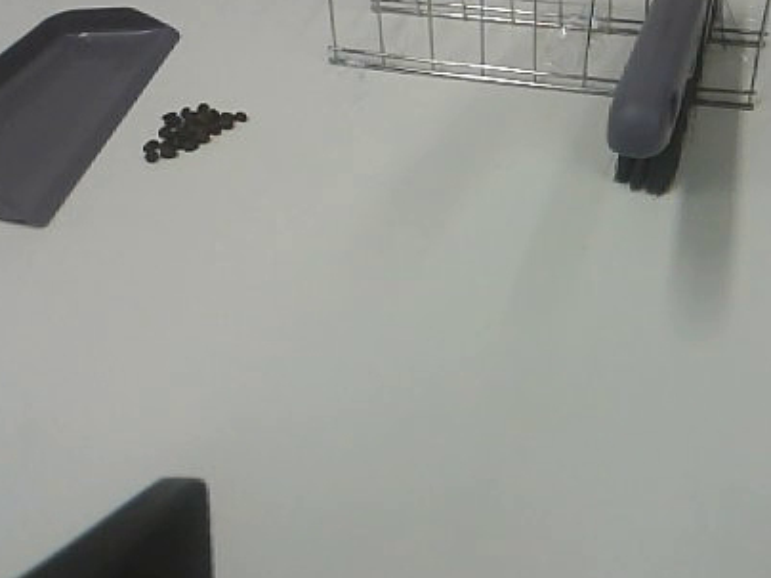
Operator: How far to the side of the end effector does the brush lie in meters? Round it.
Robot: Right: 0.09 meters.
Operator: What's the remaining forward stroke to the brush in meters? Round it.
Robot: 0.39 meters.
Operator: Vertical offset of the brush w.r.t. gripper axis, end-effector frame. I need it in meters. Round it.
Robot: Up: 0.02 meters.
